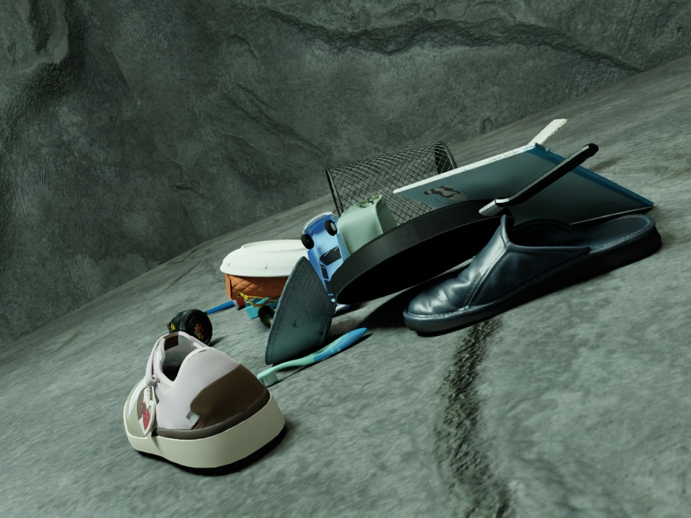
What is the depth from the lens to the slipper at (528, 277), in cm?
67.5
